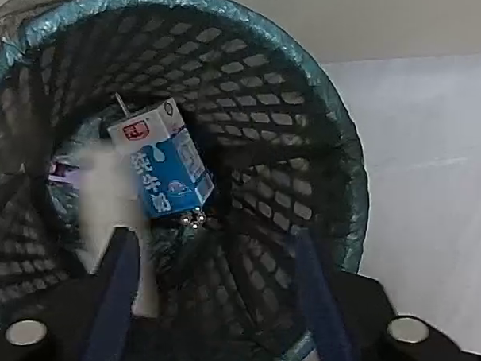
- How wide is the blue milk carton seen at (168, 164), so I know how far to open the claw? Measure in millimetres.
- ~67 mm
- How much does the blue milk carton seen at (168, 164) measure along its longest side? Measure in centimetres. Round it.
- ~11 cm
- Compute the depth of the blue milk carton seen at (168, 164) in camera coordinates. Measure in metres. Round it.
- ~0.48 m
